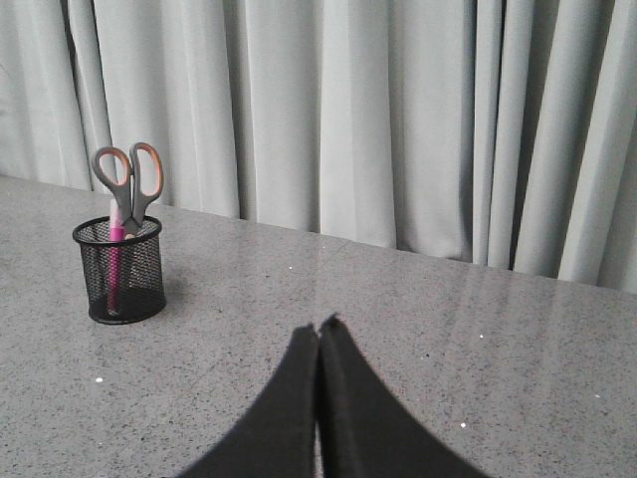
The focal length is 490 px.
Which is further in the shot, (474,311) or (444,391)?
(474,311)

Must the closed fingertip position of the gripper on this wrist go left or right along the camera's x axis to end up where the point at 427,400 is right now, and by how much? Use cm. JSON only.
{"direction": "right", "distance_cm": 9.1}

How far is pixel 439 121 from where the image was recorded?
704 millimetres

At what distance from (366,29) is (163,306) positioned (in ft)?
1.469

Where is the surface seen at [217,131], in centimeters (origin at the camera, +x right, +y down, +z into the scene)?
(-17.3, -15.9, 80.4)

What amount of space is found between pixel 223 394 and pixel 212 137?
490mm

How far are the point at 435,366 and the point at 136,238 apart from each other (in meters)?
0.329

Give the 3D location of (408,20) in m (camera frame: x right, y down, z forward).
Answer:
(0.120, -0.289, 0.682)

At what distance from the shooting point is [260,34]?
2.369 ft

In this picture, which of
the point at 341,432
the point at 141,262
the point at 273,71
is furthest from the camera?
the point at 273,71

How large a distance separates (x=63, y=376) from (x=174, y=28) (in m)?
0.578

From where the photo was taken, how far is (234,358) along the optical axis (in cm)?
47.6

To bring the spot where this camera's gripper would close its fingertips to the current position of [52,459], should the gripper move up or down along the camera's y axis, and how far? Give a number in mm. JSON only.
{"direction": "down", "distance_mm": 136}

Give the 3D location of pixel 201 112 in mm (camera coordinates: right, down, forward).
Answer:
(-196, -189, 793)

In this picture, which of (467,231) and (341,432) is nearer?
(341,432)

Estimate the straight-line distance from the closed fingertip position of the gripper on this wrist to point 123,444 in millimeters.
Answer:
325

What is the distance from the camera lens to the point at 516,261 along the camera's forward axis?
2.342ft

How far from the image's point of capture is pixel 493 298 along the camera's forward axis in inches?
23.72

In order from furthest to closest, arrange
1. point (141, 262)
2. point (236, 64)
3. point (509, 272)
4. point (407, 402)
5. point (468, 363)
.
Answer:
point (236, 64)
point (509, 272)
point (141, 262)
point (468, 363)
point (407, 402)

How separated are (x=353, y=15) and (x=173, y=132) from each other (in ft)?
1.276

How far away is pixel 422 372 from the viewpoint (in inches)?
18.15

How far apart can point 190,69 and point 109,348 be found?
0.469m

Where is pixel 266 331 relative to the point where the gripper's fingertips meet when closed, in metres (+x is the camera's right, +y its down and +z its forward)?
(-0.061, 0.078, 0.406)

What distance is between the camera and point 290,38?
0.727m

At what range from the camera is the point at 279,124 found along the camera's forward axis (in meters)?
0.765

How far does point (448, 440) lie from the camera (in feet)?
1.258

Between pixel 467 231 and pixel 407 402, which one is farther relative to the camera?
pixel 467 231
